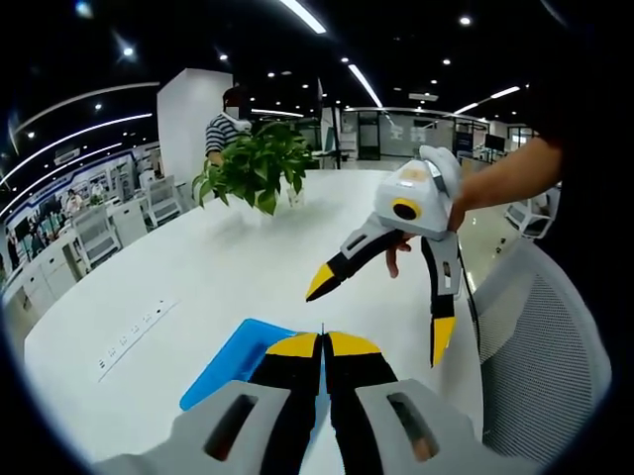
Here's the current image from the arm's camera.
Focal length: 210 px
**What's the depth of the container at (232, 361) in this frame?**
226 mm

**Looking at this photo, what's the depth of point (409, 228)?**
199 mm

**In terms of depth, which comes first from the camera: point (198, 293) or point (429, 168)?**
point (429, 168)

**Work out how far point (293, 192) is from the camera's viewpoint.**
782 mm

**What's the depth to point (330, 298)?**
375 mm

